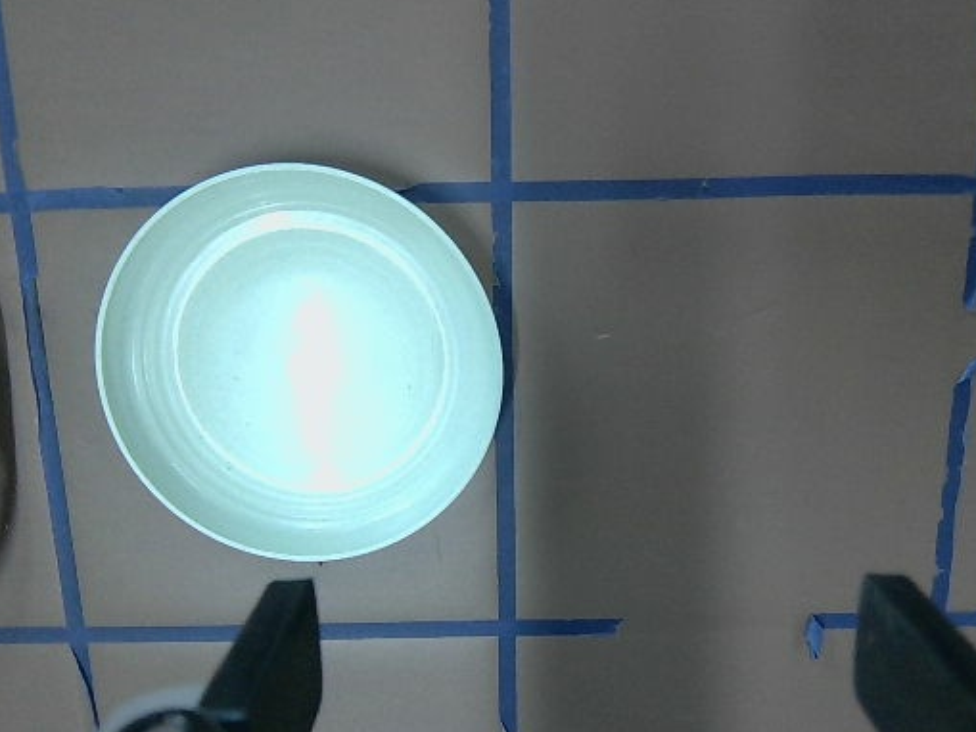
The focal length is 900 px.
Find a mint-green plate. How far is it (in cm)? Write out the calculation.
Pixel: (300, 361)
Edges: (151, 216), (444, 508)
Apparent span = √((444 − 151)² + (508 − 216)²) = 414 px
Physical span ≈ 20.0 cm
Depth = focal length × physical span / apparent span = 900 × 20.0 / 414 = 43.5 cm
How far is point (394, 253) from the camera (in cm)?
43.9
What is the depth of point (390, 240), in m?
0.436
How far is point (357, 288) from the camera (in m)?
0.446
